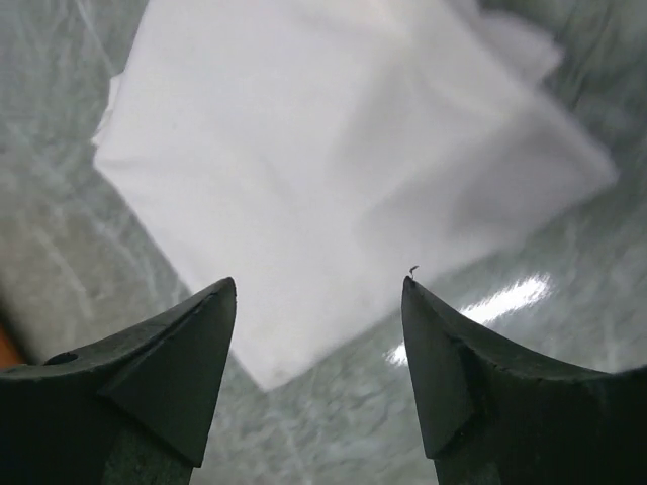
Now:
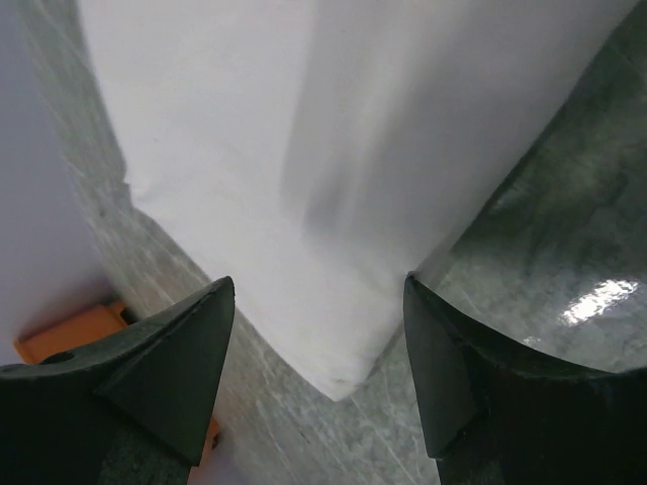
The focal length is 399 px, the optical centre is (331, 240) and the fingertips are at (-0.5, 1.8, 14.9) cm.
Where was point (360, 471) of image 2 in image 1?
[244, 459]
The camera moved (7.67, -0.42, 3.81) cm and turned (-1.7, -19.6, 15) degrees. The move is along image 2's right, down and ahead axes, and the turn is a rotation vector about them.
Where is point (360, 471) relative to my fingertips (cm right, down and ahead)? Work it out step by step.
Same point in image 1: (244, 459)
Lens distortion: small
Without the rotation = (244, 459) rotated by (1.7, 19.6, -15) degrees = (439, 443)
Disparity in x = 439 - 360 = 79 px
Pixels from centre = 439 - 331 = 108 px
Depth = (focal length * move right - pixels from centre * move ahead) / disparity = (399 * 7.67 - 108 * 3.81) / 79 = (3060.33 - 411.48) / 79 = 2648.85 / 79 = 33.5 cm
Right of the camera: about 2.4 cm
Down from the camera: about 19.6 cm
Offset = (right, down, depth) - fingertips = (2.4, 19.6, 33.5) - (-0.5, 1.8, 14.9) = (2.9, 17.8, 18.6) cm
Between the fingers? no
